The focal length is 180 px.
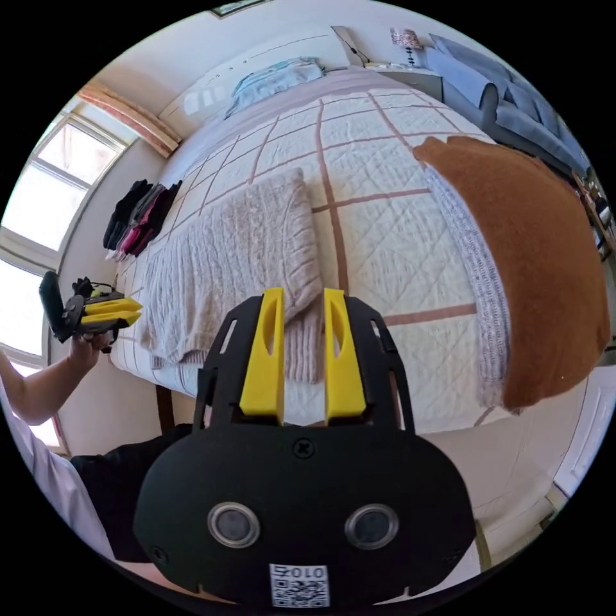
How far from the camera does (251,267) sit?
23.4 cm

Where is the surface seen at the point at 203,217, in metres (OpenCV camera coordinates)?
(-0.203, -0.186, 0.283)

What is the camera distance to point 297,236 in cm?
20.4

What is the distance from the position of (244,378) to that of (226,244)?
25.7 centimetres

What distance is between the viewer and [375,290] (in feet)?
0.602

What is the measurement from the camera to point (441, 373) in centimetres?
14.3

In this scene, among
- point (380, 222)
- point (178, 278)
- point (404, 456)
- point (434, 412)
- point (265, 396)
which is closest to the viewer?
point (404, 456)

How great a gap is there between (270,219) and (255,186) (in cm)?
8.0

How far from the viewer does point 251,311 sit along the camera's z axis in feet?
0.314

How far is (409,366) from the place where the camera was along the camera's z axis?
157 mm

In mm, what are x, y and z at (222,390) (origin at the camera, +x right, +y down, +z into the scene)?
(-34, 30, 63)

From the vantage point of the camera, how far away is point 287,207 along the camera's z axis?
0.212 meters

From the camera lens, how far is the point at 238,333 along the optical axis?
0.084m

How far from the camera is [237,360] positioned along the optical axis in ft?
0.242

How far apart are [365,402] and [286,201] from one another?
24.4 centimetres

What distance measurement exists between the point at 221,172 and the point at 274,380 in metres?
0.584

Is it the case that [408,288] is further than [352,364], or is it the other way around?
[408,288]

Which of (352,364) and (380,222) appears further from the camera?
(380,222)

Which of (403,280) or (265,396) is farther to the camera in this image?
(403,280)

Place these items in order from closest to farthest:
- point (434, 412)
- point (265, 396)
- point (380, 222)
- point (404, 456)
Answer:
point (404, 456) < point (265, 396) < point (434, 412) < point (380, 222)

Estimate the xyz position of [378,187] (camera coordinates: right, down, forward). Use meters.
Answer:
(0.099, -0.178, 0.203)

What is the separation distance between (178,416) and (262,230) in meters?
1.589
